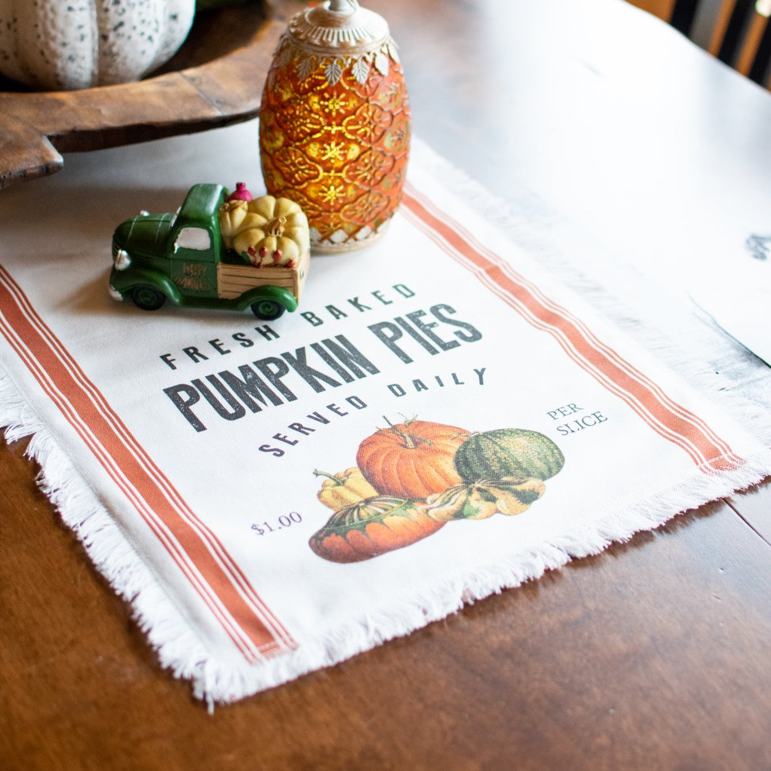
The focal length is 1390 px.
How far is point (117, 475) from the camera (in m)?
0.813
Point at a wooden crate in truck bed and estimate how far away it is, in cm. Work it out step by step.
Pixel: (260, 278)
Opposite edges: (216, 281), (307, 274)
Apparent size = sqrt((307 - 216)^2 + (281 - 274)^2) = 91 px
Physical size ≈ 6.0 cm
Distance from the camera = focal length * physical size / apparent size = 1390 * 6.0 / 91 = 91.6 cm
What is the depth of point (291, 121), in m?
0.924
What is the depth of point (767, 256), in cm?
100.1
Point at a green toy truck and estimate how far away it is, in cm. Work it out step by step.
Pixel: (203, 261)
Opposite edges: (112, 249), (307, 273)
Apparent size = sqrt((307 - 112)^2 + (273 - 249)^2) = 196 px
Physical size ≈ 12.9 cm
Distance from the camera = focal length * physical size / apparent size = 1390 * 12.9 / 196 = 91.5 cm
